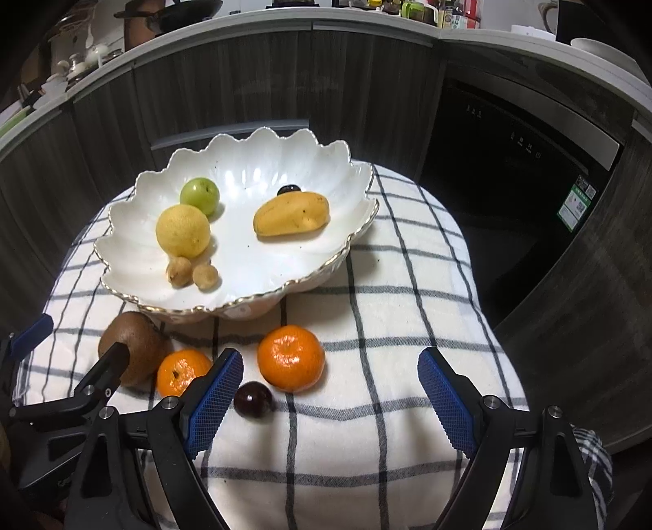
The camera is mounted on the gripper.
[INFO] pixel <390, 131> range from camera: 28 in
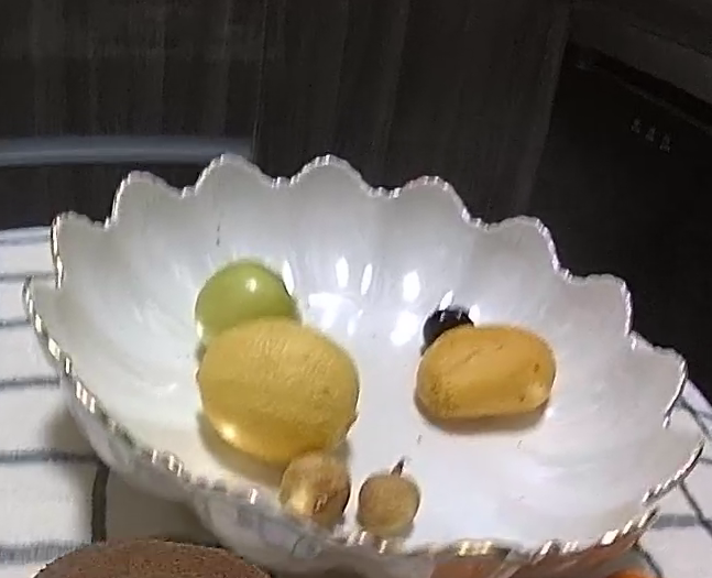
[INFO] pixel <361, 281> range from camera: 16 in
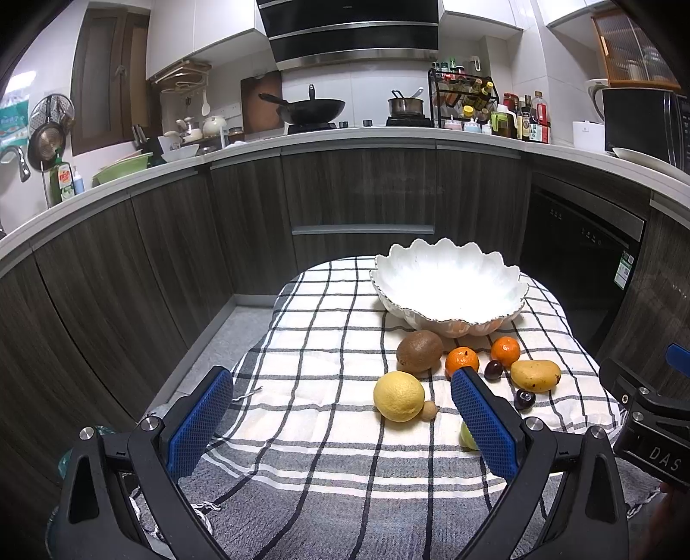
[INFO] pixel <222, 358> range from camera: 41 in
